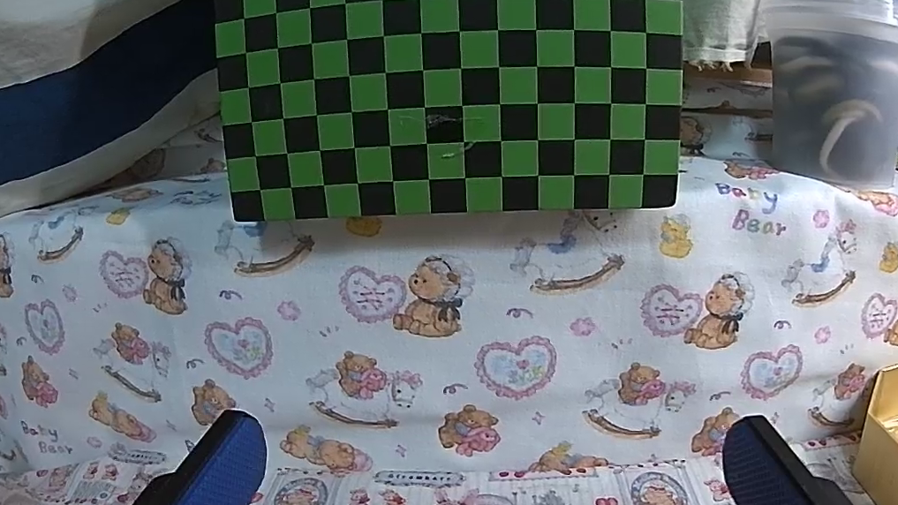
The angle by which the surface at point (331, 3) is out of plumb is 3°.
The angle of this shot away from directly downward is 73°.
